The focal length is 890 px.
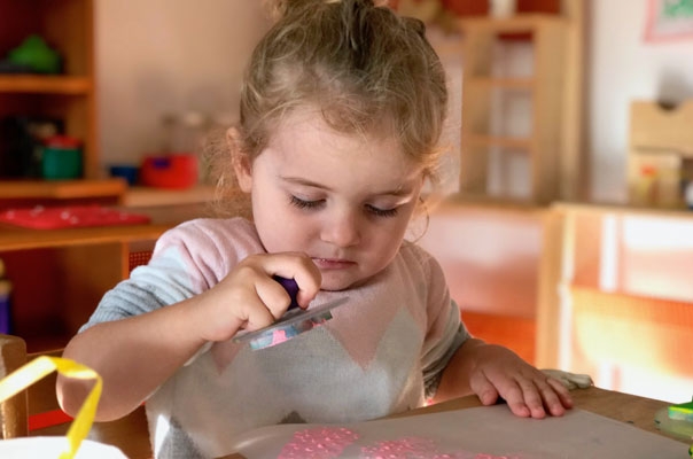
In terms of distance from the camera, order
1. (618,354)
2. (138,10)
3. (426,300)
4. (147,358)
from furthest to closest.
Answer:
(138,10) → (618,354) → (426,300) → (147,358)

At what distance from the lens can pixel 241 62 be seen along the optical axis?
3.73 metres

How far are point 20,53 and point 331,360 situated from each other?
7.78 ft

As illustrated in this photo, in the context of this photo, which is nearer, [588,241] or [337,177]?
[337,177]

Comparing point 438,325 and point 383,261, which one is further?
point 438,325

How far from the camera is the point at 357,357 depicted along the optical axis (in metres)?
0.88

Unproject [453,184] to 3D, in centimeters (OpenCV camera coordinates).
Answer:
(13, -5, 105)

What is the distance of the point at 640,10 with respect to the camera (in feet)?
9.75

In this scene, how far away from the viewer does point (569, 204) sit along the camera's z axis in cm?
274

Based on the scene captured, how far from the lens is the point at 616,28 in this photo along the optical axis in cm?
303

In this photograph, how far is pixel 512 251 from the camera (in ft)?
11.0

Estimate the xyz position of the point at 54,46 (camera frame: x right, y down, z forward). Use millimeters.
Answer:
(-1004, -629, 3053)

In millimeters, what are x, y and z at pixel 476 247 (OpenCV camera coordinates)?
(505, 69, 3441)

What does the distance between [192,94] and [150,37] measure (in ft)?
0.96

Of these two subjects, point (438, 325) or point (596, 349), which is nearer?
point (438, 325)

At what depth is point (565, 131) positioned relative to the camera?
304cm

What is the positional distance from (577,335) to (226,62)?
5.99 feet

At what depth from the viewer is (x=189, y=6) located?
3.49m

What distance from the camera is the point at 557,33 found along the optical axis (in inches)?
117

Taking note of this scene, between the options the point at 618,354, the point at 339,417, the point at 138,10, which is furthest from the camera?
the point at 138,10

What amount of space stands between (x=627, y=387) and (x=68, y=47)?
2.19 m

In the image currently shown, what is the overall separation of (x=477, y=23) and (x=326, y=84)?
2.38 meters

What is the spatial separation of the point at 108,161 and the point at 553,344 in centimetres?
171
